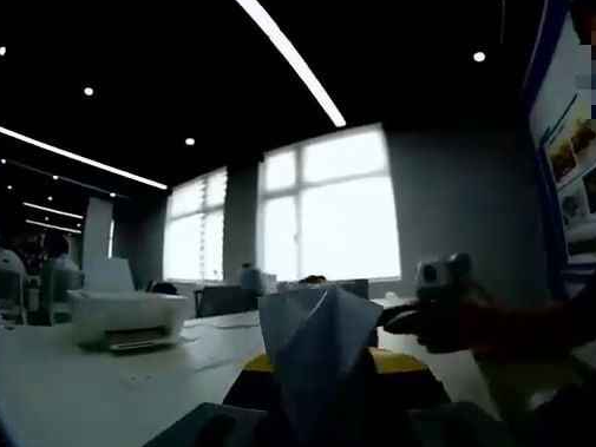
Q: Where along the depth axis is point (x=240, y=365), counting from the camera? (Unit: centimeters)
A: about 51.6 centimeters
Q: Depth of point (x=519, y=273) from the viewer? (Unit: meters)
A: about 1.657 meters
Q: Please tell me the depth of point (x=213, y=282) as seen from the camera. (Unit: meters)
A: about 3.417 meters
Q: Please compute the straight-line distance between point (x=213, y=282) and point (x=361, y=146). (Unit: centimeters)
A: about 273.5 centimeters
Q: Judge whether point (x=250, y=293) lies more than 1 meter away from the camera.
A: yes
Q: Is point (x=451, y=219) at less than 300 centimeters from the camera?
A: yes
